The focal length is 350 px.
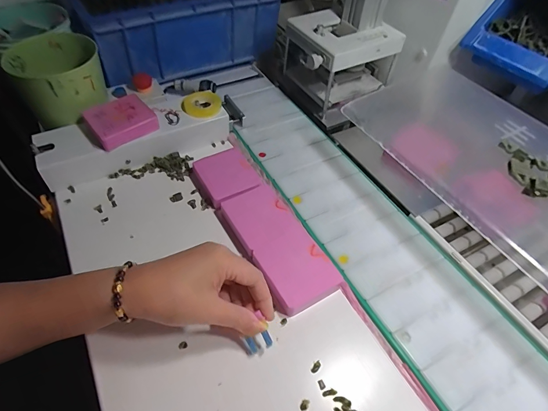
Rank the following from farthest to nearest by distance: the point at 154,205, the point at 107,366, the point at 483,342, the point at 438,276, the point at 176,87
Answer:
the point at 176,87, the point at 154,205, the point at 438,276, the point at 483,342, the point at 107,366

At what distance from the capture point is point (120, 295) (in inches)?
10.34

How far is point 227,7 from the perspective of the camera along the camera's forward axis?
1.897 ft

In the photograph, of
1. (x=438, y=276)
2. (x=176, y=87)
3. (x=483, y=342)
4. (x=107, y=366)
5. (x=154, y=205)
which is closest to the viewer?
(x=107, y=366)

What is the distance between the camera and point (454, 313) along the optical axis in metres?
0.368

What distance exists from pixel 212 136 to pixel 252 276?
26.8cm

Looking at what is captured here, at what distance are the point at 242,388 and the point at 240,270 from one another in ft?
0.358

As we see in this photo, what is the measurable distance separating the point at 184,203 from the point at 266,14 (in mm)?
399

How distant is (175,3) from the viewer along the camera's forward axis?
0.514 metres

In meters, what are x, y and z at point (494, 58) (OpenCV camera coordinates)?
(0.272, -0.183, 0.461)

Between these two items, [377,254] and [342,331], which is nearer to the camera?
[342,331]

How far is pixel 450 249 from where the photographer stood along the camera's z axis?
43.3cm

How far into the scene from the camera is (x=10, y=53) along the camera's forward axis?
46.8cm

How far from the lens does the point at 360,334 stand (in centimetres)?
35.4

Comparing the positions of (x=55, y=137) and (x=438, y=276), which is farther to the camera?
(x=55, y=137)

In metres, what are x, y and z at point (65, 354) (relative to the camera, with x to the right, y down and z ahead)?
(-0.354, 0.252, 0.569)

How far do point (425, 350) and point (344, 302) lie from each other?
8.3cm

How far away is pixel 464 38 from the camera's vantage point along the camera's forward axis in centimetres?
49.0

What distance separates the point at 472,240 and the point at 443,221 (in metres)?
0.039

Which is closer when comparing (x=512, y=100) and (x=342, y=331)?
(x=342, y=331)

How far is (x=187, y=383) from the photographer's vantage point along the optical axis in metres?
0.311

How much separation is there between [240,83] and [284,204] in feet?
1.016

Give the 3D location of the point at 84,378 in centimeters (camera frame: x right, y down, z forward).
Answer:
(-32.7, 29.9, 58.2)
